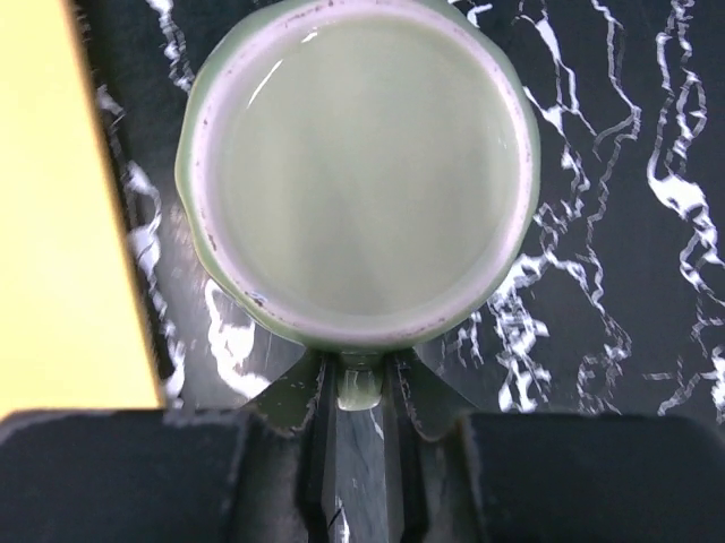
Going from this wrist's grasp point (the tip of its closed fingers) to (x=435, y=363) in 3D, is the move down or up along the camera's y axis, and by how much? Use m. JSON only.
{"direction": "down", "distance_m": 0.024}

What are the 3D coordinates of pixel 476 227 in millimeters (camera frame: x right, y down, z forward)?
(24, -10, 96)

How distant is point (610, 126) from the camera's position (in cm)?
19.1

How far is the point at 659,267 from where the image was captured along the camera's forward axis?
0.211m

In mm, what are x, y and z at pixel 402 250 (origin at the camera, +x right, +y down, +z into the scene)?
(8, -6, 97)

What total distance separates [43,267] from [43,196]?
0.107 ft

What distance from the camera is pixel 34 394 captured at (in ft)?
0.711

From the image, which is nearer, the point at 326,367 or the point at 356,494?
the point at 326,367

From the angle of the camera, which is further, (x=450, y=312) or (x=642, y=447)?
(x=450, y=312)

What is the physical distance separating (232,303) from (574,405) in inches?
7.22

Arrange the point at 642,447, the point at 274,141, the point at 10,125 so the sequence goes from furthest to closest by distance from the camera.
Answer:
the point at 10,125 > the point at 274,141 > the point at 642,447

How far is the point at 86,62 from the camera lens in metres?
0.177

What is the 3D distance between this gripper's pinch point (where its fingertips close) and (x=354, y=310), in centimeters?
4.6

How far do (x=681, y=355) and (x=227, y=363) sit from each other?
0.758ft

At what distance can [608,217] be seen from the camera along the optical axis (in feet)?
0.667

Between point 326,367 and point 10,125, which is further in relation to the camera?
point 10,125

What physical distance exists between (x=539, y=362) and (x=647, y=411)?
7.0 cm

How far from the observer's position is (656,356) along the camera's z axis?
0.226 m

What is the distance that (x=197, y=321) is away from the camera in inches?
8.32

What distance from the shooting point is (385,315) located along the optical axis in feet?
0.345

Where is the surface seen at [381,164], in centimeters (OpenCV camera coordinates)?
(0.3, -2.3, 9.1)

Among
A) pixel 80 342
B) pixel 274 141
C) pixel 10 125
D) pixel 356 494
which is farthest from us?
pixel 356 494

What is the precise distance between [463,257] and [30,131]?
0.189 metres

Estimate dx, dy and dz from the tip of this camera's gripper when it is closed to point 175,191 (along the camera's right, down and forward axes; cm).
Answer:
(-8.2, -5.6, 4.4)

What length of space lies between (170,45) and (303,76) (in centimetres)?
12.2

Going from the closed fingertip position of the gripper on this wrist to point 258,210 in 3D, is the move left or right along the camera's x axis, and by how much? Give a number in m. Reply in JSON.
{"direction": "left", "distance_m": 0.022}

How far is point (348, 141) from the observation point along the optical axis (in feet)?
0.294
